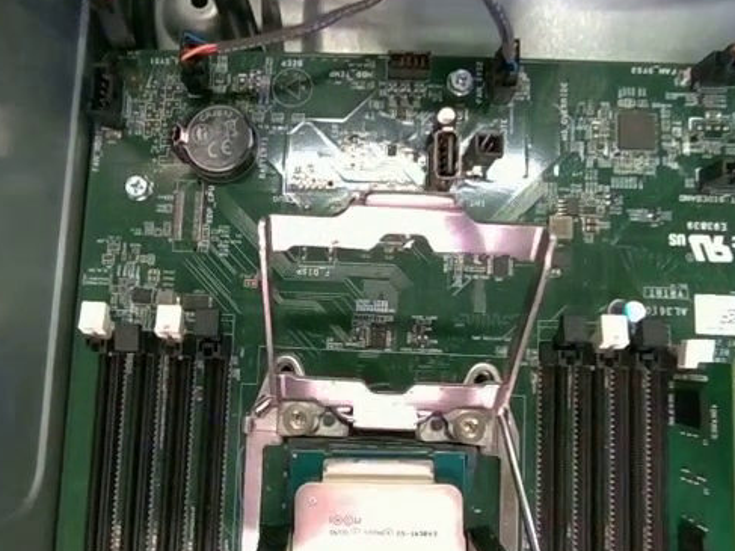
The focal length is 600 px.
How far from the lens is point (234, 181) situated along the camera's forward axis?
0.176m

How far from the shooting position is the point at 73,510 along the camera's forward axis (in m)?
0.160

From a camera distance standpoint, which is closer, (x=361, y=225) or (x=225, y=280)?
(x=361, y=225)

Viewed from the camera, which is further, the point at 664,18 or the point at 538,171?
the point at 664,18

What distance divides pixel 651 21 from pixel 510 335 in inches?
4.56

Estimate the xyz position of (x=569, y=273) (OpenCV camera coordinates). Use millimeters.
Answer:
(58, 0, 175)

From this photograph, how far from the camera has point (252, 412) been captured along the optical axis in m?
0.163

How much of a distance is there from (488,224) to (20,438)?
0.128m

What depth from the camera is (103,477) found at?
161 millimetres

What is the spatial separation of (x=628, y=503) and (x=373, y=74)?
0.463 ft

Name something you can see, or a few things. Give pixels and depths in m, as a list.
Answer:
- cpu cover (408,222): 0.122 m

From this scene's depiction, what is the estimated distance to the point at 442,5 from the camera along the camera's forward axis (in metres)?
0.198

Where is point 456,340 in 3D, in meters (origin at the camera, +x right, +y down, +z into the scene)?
(0.025, 0.018, 0.171)

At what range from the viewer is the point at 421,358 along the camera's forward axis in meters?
0.170

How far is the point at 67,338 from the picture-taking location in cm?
16.6

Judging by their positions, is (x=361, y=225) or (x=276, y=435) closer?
(x=361, y=225)

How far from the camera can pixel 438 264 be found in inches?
6.84

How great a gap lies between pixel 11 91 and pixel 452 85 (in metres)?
0.119
